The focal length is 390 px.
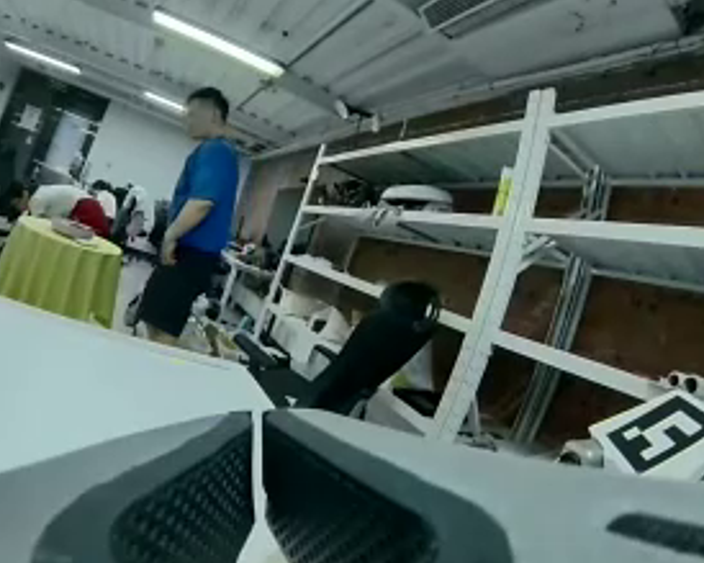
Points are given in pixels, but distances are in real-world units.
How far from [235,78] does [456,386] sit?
440.4cm

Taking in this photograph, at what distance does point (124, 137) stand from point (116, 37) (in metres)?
1.315

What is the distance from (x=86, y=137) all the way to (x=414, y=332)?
4893 mm

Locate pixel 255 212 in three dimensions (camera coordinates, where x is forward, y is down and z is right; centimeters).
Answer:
(540.9, -99.6, -136.9)

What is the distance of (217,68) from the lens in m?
4.094

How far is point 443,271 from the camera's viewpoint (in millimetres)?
2800

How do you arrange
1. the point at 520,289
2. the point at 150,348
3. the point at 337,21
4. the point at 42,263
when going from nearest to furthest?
1. the point at 150,348
2. the point at 42,263
3. the point at 520,289
4. the point at 337,21

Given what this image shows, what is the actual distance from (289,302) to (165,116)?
125.10 inches

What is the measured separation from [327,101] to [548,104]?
125.35 inches

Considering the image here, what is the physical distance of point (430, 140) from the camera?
7.016 ft

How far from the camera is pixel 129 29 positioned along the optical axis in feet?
11.220

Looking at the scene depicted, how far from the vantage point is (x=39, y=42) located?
3445 millimetres

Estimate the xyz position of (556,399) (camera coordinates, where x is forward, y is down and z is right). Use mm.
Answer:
(1902, 588, 1013)

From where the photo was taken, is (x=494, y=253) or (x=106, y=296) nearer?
(x=494, y=253)

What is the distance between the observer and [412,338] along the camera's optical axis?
1574mm

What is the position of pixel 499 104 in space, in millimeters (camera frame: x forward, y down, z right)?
(2671, -1242, 1121)

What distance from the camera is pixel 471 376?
5.026 ft

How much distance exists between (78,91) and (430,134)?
176.62 inches

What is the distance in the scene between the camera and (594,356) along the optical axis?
1.811 m

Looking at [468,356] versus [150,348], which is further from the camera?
[468,356]

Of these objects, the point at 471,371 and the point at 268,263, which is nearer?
the point at 471,371

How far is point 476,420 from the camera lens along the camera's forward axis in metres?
1.685

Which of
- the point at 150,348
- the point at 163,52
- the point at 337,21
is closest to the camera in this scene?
the point at 150,348
